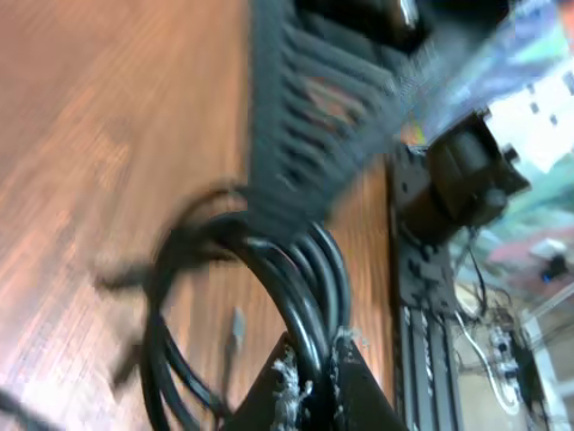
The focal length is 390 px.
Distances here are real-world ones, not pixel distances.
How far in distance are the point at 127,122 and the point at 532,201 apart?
1222mm

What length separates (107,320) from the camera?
0.313m

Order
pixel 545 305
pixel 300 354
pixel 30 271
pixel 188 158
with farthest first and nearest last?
pixel 545 305
pixel 188 158
pixel 30 271
pixel 300 354

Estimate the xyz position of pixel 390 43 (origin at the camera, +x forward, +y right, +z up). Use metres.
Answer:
(0.092, 0.025, 0.042)

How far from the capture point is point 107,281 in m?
0.329

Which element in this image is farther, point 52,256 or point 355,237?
point 355,237

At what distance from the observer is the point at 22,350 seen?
0.941ft

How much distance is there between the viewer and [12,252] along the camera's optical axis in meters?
0.320

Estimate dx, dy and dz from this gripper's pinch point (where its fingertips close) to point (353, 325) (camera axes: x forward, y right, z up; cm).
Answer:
(27.9, 5.7, -7.3)

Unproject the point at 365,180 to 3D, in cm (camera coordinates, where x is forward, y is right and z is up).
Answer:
(49.1, 10.1, 4.5)

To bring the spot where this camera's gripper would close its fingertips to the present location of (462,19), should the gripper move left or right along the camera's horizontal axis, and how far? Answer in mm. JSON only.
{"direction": "right", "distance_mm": 30}

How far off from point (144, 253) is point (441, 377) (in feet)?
0.971

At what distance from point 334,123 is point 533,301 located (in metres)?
1.850

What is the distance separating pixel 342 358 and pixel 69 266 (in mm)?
310

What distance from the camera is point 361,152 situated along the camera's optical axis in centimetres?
9.2

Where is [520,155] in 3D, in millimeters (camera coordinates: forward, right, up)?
(291, 186, 48)

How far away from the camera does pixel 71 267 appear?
0.327m

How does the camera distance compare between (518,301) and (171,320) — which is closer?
(171,320)

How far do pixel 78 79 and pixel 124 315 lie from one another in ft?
0.883

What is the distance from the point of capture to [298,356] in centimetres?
8.4

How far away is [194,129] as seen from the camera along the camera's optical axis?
0.448 metres

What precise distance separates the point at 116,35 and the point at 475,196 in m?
0.454

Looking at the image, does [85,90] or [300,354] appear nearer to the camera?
[300,354]

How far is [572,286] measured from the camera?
1367 millimetres

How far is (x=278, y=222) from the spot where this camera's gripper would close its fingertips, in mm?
34

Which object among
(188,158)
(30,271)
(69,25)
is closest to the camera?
(30,271)

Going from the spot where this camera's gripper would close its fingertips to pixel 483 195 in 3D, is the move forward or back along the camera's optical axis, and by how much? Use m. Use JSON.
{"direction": "forward", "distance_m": 0.215}
